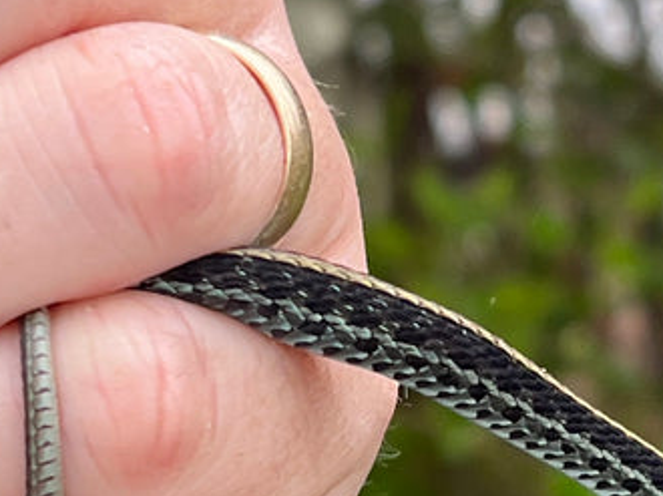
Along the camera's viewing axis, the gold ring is 26 centimetres out.
